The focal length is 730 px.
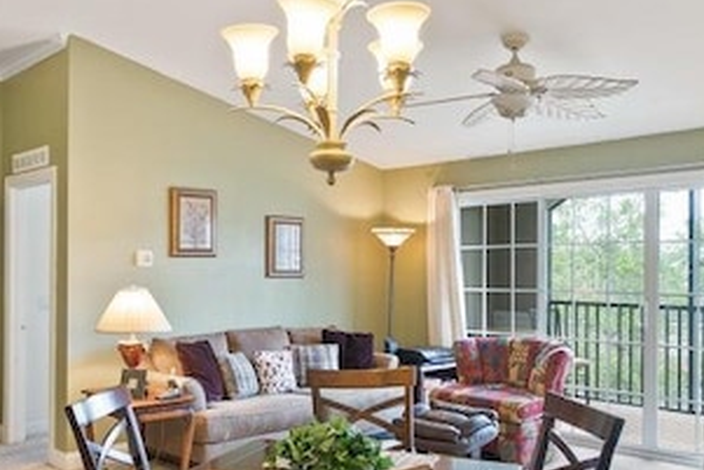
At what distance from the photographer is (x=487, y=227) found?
6752 mm

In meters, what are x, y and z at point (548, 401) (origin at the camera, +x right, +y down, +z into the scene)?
(0.63, 0.54, 2.34)

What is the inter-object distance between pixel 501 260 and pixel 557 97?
309cm

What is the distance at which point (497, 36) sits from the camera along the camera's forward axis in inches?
168

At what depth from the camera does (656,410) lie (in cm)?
560

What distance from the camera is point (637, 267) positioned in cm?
578

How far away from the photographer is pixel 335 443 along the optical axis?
1.99 m

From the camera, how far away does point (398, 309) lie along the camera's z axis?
7234 mm

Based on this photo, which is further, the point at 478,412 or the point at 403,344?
the point at 403,344

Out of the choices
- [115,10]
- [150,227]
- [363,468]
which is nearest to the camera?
[363,468]

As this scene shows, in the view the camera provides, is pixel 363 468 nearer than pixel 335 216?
Yes

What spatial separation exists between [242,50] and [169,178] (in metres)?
3.37

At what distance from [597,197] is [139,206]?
11.9ft

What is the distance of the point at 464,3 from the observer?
13.1 ft

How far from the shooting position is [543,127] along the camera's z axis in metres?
5.77

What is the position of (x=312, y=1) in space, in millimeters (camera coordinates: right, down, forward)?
(-121, -691, 2198)

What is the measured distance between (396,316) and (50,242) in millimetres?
3421

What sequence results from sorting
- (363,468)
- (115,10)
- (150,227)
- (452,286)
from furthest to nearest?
(452,286) → (150,227) → (115,10) → (363,468)

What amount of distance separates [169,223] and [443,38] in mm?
2512

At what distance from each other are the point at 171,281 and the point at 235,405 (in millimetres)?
1201

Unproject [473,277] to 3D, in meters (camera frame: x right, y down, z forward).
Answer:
(1.12, 0.40, 6.82)

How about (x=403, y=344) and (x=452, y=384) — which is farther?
(x=403, y=344)

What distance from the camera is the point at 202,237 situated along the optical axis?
5.77 metres
